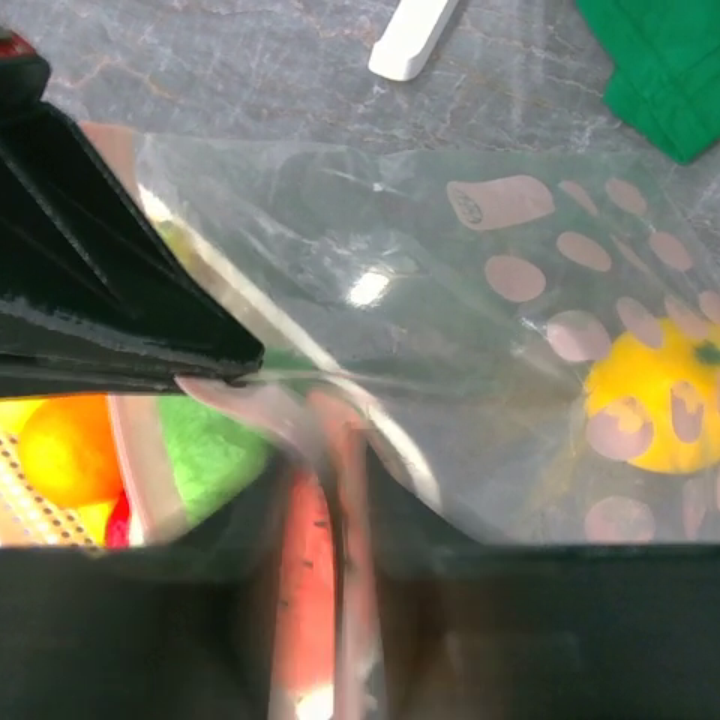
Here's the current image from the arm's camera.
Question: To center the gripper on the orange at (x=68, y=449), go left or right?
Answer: left

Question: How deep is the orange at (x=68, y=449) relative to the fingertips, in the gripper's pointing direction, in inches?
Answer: 4.3 inches

